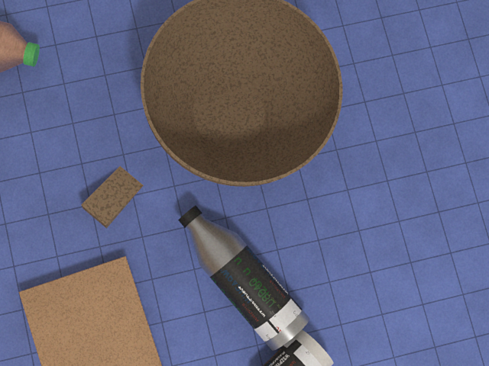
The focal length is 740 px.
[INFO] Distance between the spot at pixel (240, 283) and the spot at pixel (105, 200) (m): 0.204
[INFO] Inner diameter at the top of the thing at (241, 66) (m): 0.236
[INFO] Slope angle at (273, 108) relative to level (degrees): 45
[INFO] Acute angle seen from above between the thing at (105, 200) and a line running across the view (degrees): 51
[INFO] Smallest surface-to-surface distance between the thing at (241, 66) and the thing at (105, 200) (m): 0.078
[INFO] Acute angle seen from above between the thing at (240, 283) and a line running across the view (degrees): 49
